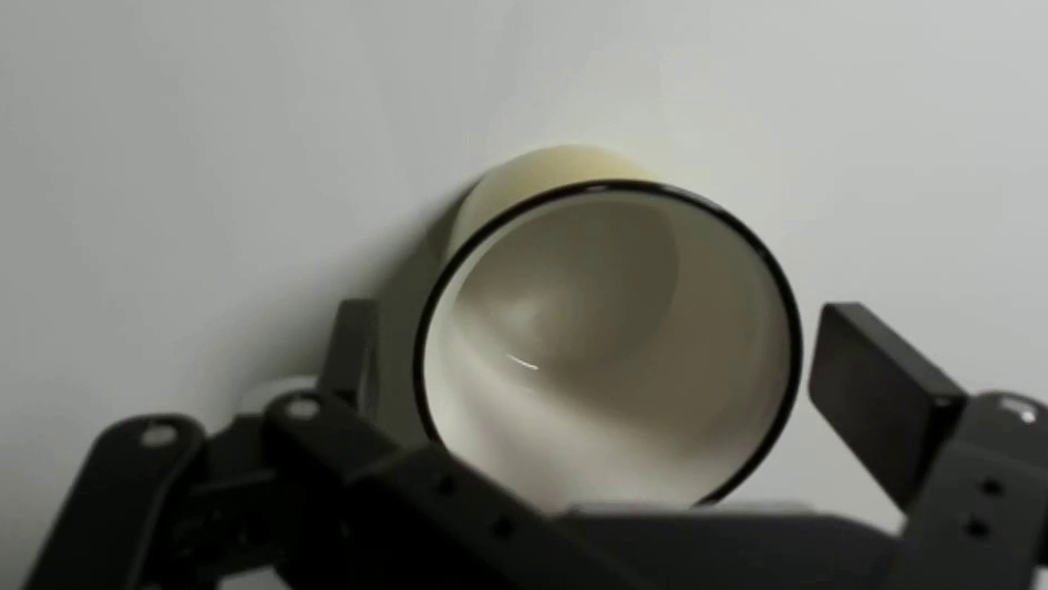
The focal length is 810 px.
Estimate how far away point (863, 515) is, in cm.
30.6
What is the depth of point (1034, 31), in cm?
25.6
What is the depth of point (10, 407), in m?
0.302
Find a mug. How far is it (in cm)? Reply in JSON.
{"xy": [608, 343], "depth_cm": 28.2}
